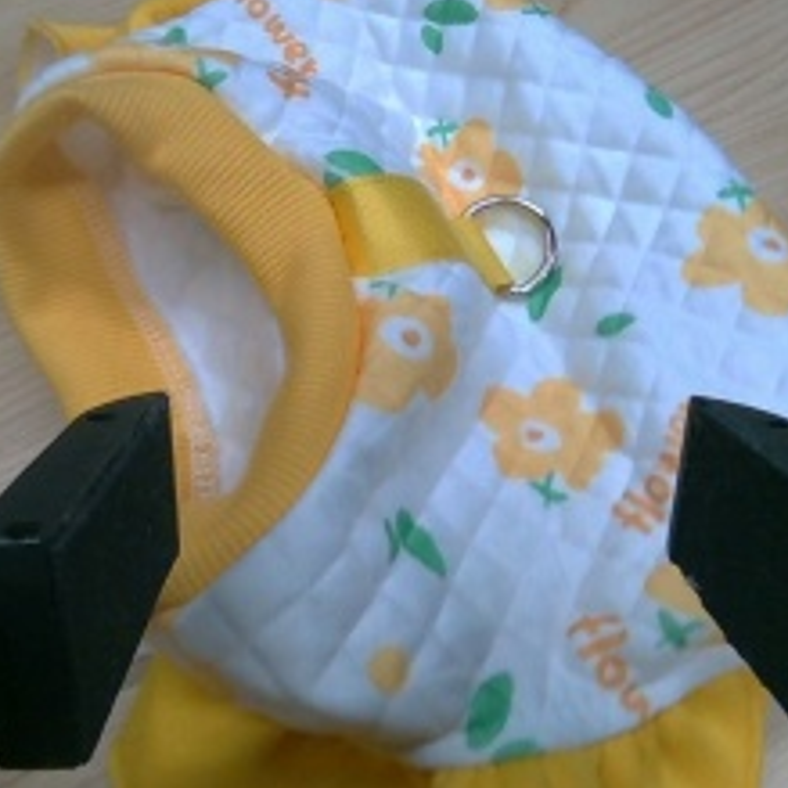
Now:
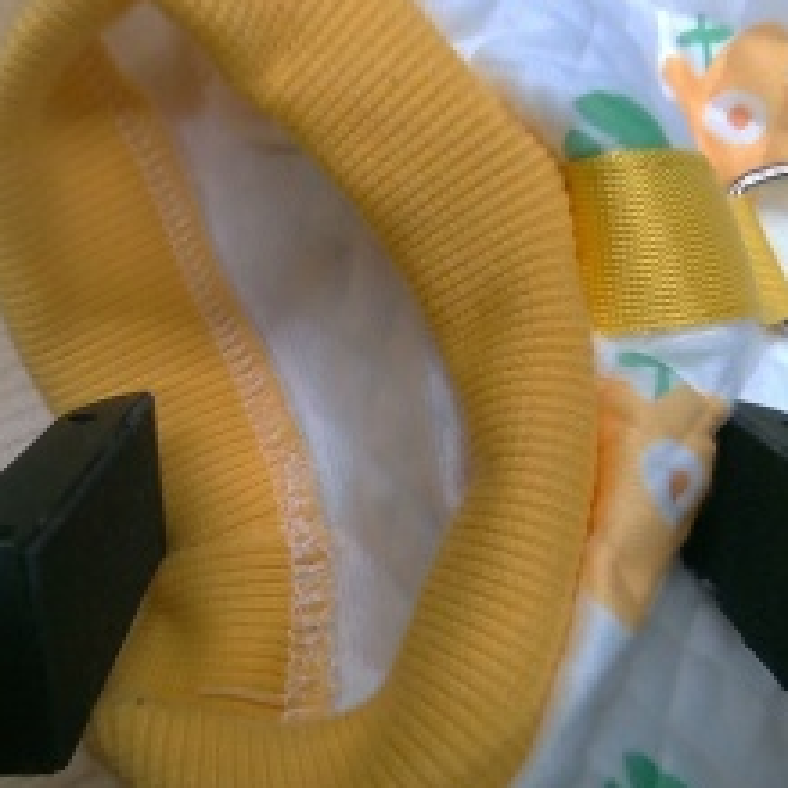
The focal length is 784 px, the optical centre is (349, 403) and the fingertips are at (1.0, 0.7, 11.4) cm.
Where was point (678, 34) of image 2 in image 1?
[427, 129]
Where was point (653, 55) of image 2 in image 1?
[405, 140]
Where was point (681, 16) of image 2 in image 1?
[428, 119]
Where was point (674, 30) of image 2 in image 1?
[425, 127]
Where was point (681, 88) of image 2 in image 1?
[431, 160]
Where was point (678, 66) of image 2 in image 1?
[428, 148]
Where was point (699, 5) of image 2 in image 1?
[438, 112]
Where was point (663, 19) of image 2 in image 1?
[417, 121]
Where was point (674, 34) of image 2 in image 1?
[425, 129]
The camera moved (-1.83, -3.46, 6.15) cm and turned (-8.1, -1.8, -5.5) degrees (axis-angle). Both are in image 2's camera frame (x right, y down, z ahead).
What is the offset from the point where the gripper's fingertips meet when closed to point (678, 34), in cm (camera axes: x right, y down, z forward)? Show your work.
In image 1: (427, 129)
Lens distortion: small
Corrected for the turn = (427, 129) rotated by (8.1, 1.8, 5.5) degrees = (491, 7)
Shift in x = 491 − 678 = -187 px
Pixels from centre = 491 − 349 = 142 px
Depth = (focal length × move right − pixels from centre × move ahead) ÷ shift = (784 × (-1.83) − 142 × 6.15) ÷ (-187) = (-1434.72 − 873.3) ÷ (-187) = -2308.02 ÷ (-187) = 12.3 cm
Right of the camera = (x − centre x) × depth ÷ focal length = (678 − 349) × 12.3 ÷ 784 = 5.2 cm
Down from the camera = (y − centre y) × depth ÷ focal length = (34 − 403) × 12.3 ÷ 784 = -5.8 cm
From the fingertips = (right, down, depth) − fingertips = (5.2, -5.8, 12.3) − (1.0, 0.7, 11.4) = (4.2, -6.5, 0.9) cm
Would the fingertips close on that exact spot? no
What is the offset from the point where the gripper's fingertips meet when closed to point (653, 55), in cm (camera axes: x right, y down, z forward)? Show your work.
In image 1: (405, 140)
Lens distortion: small
Corrected for the turn = (405, 140) rotated by (8.1, 1.8, 5.5) degrees = (466, 17)
Shift in x = 466 − 653 = -187 px
Pixels from centre = 466 − 349 = 117 px
Depth = (focal length × move right − pixels from centre × move ahead) ÷ shift = (784 × (-1.83) − 117 × 6.15) ÷ (-187) = (-1434.72 − 719.55) ÷ (-187) = -2154.27 ÷ (-187) = 11.5 cm
Right of the camera = (x − centre x) × depth ÷ focal length = (653 − 349) × 11.5 ÷ 784 = 4.5 cm
Down from the camera = (y − centre y) × depth ÷ focal length = (55 − 403) × 11.5 ÷ 784 = -5.1 cm
From the fingertips = (right, down, depth) − fingertips = (4.5, -5.1, 11.5) − (1.0, 0.7, 11.4) = (3.5, -5.8, 0.1) cm
Would the fingertips close on that exact spot? no
